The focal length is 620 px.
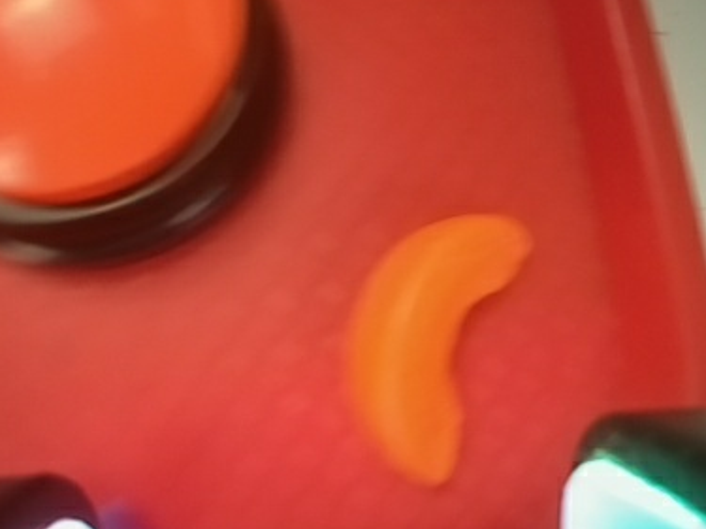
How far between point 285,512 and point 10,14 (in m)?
0.11

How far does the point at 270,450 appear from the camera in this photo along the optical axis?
136 millimetres

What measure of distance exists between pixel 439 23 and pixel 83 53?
8.8cm

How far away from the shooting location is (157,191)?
0.12 m

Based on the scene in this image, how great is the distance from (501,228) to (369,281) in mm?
33

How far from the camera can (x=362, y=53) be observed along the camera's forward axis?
0.15m

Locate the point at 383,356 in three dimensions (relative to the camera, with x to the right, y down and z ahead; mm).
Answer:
(6, 19, 132)

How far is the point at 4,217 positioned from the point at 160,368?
0.04 meters

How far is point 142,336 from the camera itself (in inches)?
5.36

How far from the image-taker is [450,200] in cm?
15.1

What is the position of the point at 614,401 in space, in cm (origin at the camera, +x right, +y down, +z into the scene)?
(6.3, 3.3, 14.8)

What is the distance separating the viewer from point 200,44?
0.373 feet

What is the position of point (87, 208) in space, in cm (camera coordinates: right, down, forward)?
(-5.1, -1.1, 11.9)

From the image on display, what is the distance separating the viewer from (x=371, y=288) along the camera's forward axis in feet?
0.47

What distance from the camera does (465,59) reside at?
0.516ft

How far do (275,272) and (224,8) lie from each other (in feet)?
0.19

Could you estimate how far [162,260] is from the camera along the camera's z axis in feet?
0.46

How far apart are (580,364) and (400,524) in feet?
0.19
